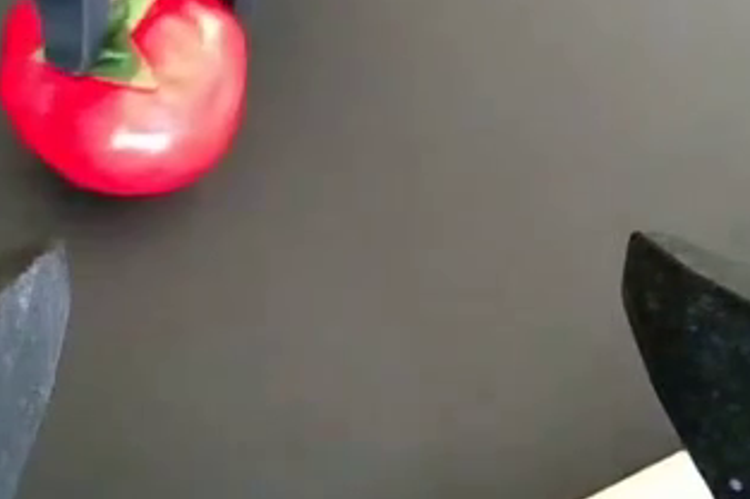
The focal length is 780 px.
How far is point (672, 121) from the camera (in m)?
0.29
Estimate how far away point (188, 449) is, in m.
0.22
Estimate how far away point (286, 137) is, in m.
0.26
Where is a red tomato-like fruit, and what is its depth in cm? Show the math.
Position in the image: (130, 123)
Edge pixels: (18, 132), (241, 26)
Size in pixels = √((241 − 18)² + (132 − 26)²) = 247 px
True size ≈ 6.9 cm
Distance = focal length × true size / size in pixels = 780 × 6.9 / 247 = 21.8 cm
